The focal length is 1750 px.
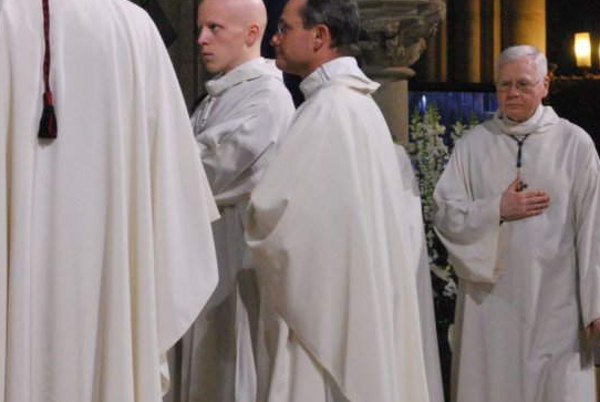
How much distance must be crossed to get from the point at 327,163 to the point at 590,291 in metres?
1.79

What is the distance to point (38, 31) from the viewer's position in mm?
4248

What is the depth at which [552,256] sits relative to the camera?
656 cm

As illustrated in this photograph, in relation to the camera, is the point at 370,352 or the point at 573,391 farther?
the point at 573,391

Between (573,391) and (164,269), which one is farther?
(573,391)

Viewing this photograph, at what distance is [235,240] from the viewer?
5310 mm

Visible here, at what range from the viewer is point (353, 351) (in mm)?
4905

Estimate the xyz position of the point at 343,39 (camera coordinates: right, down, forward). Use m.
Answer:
(0.13, -0.49, 5.26)

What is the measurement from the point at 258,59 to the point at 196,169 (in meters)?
1.07

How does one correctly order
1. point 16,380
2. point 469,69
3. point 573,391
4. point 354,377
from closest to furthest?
point 16,380, point 354,377, point 573,391, point 469,69

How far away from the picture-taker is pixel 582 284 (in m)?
6.46

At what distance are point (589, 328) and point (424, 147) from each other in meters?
2.74

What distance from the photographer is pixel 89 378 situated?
420cm

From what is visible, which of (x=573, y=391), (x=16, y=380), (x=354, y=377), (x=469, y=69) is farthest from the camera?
(x=469, y=69)

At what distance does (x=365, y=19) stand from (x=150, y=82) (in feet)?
20.1

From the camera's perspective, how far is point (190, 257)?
14.5 feet

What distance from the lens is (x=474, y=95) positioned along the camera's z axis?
36.6 ft

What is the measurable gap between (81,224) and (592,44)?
32.4 ft

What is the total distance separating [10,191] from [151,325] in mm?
478

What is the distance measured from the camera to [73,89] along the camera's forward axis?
4264mm

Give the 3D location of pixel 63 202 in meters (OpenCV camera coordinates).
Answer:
(-0.57, 0.00, 4.22)

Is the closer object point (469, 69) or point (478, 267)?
point (478, 267)

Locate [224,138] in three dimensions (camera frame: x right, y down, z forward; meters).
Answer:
(-0.23, -0.19, 5.27)
